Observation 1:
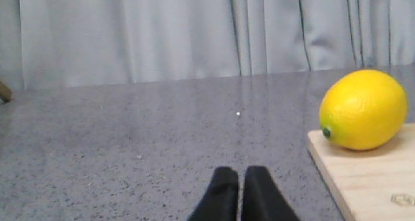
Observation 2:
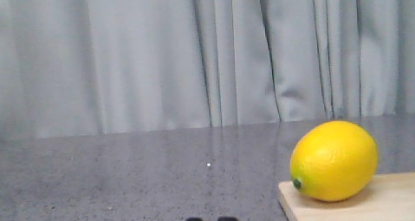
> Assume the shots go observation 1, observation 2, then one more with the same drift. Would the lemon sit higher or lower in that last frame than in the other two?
lower
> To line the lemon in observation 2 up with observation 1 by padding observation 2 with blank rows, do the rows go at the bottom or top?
bottom
